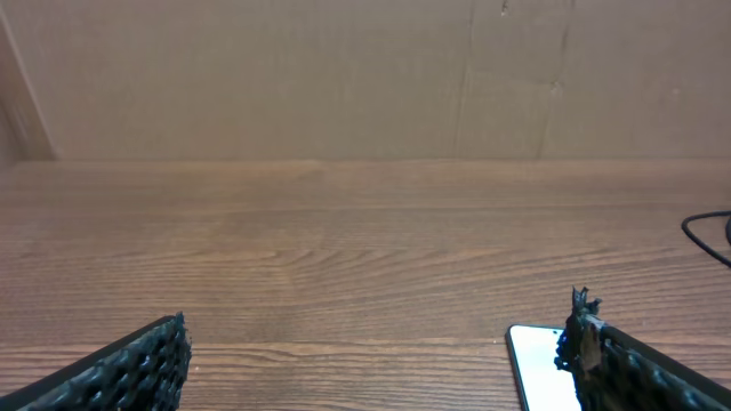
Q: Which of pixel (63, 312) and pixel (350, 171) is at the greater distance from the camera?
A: My answer is pixel (350, 171).
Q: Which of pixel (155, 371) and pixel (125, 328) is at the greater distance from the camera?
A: My answer is pixel (125, 328).
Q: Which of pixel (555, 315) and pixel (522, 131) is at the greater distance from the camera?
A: My answer is pixel (522, 131).
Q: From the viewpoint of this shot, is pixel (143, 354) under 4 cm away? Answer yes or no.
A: No
